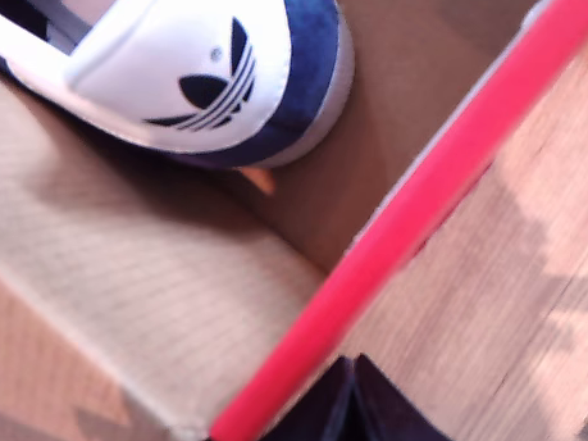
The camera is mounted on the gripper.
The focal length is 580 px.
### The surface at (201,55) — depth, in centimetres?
13.1 cm

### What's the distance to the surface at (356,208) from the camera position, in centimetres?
19.4 cm

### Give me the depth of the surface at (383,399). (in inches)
4.1 in

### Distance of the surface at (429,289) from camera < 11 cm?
no

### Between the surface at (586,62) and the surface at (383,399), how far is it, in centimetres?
12.3 cm

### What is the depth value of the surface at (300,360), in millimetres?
84 mm

